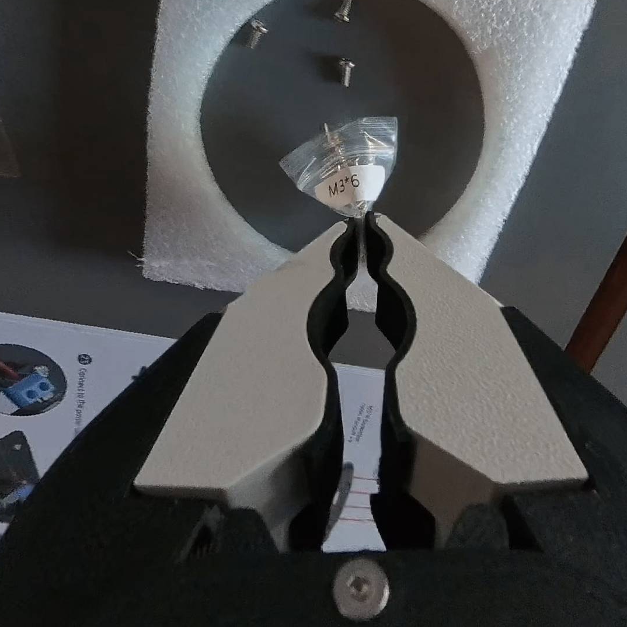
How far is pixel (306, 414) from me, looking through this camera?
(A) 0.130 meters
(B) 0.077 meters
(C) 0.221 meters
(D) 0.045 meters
B
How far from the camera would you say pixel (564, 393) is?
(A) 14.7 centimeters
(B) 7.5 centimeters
B
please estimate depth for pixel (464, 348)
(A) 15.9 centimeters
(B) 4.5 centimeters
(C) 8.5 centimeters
C
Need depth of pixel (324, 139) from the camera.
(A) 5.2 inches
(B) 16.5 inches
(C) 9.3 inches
A
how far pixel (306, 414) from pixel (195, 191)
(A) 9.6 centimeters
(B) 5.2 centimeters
A
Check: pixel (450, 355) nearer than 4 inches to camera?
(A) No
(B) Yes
B
